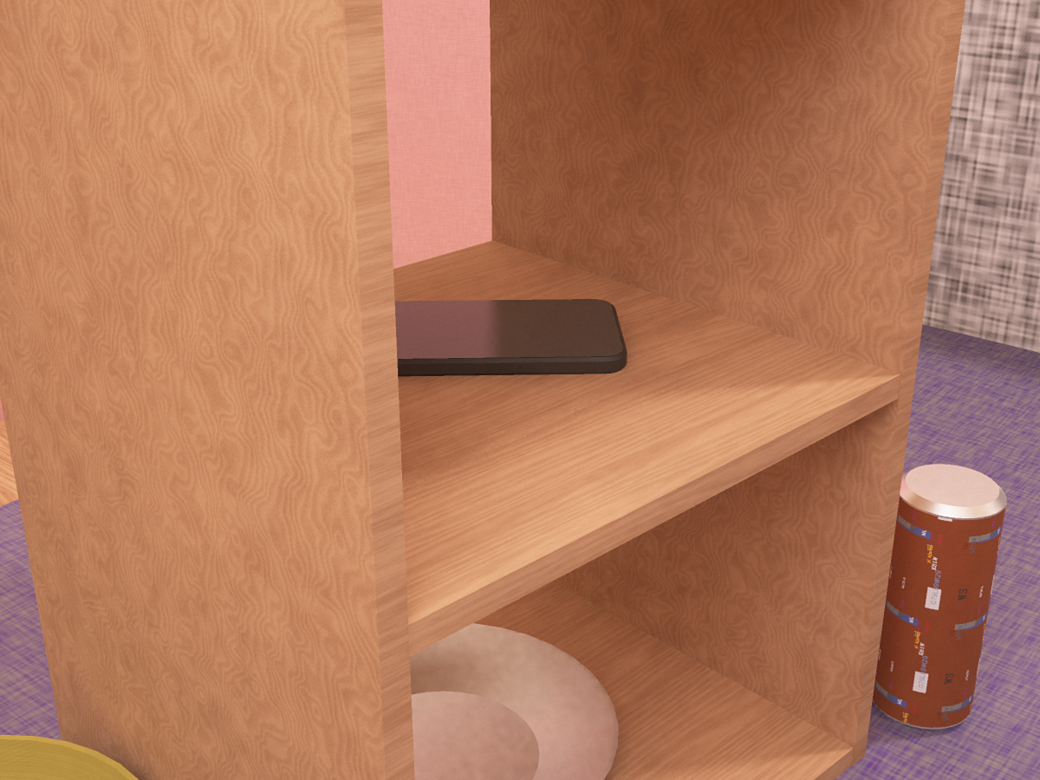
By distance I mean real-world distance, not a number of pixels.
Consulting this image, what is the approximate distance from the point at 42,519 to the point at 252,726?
0.16 metres

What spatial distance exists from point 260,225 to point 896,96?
0.29m

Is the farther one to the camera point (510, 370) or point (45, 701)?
point (45, 701)

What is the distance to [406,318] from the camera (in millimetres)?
619

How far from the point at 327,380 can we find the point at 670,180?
314 millimetres

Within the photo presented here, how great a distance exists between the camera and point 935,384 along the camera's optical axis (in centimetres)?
110.1

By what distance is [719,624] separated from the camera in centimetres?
70.8

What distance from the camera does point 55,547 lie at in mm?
579

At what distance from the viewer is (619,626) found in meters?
0.76

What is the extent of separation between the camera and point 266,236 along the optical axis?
1.236 ft

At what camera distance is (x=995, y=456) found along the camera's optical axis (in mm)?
981

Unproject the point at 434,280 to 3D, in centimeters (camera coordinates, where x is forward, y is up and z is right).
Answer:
(69.2, 5.7, -4.5)

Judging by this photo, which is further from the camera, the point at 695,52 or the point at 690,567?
the point at 690,567

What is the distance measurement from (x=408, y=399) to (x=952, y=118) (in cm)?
76.6

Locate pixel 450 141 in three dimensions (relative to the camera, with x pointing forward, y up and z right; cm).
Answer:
(289.4, 54.4, -15.3)

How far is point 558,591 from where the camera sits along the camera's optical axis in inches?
31.25

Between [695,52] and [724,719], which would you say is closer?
[695,52]

